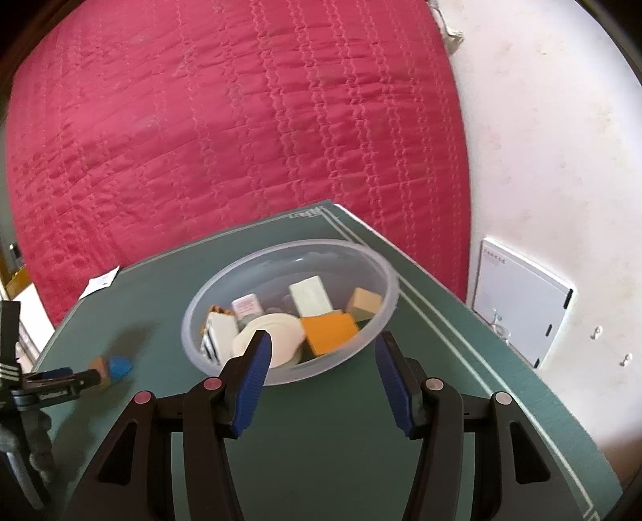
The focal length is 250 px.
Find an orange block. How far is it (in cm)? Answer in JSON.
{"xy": [326, 332], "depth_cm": 18.4}
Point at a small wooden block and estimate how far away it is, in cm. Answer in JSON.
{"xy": [364, 303], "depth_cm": 22.7}
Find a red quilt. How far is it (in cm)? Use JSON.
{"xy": [161, 124], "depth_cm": 44.4}
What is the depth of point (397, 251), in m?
0.345
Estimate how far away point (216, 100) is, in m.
0.461
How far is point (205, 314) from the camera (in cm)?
25.6
